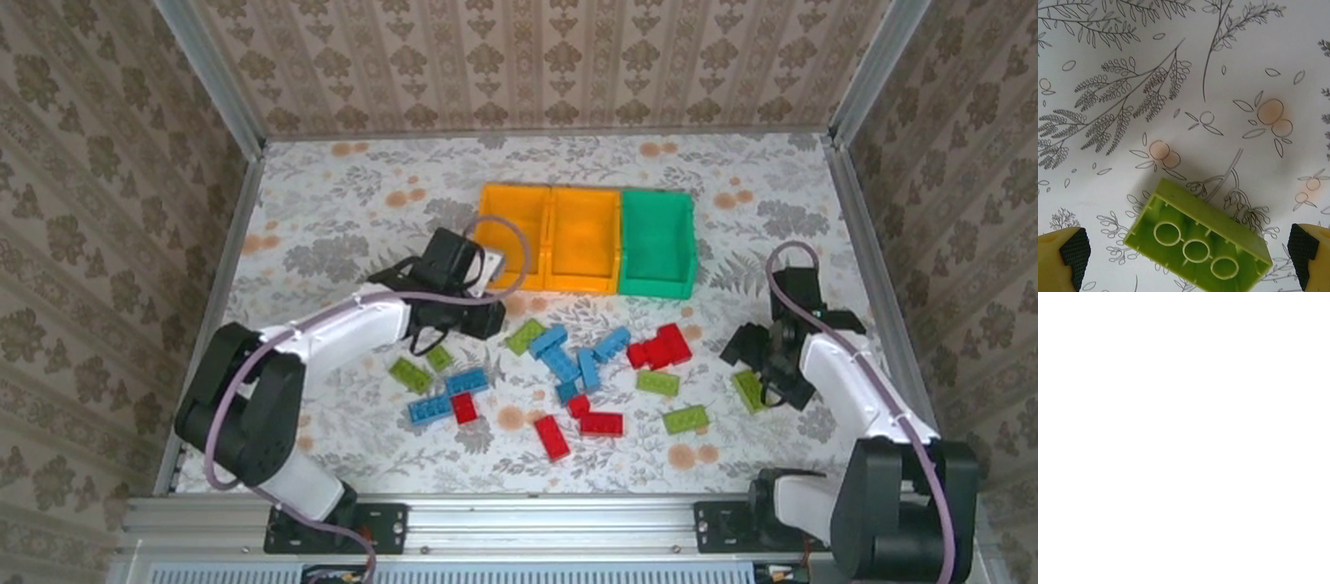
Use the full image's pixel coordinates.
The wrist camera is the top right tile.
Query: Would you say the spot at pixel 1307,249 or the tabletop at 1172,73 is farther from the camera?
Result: tabletop at 1172,73
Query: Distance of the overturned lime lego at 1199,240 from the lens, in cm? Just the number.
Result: 10.9
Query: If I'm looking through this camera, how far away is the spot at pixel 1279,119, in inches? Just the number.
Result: 4.4
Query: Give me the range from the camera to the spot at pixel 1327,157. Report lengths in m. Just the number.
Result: 0.115
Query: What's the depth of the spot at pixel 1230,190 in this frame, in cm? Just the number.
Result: 12.4
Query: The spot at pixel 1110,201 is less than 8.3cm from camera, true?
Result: no
